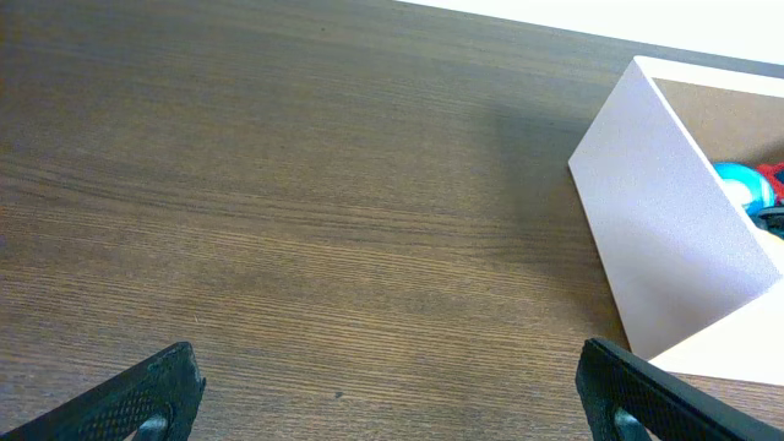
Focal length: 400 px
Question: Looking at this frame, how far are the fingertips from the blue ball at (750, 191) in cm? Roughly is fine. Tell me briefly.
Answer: 31 cm, roughly.

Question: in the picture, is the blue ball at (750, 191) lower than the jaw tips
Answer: No.

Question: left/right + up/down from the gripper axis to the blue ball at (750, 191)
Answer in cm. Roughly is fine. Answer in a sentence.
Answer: It's 25 cm right and 3 cm down.

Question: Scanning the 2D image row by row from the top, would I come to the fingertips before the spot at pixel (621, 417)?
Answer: Yes.

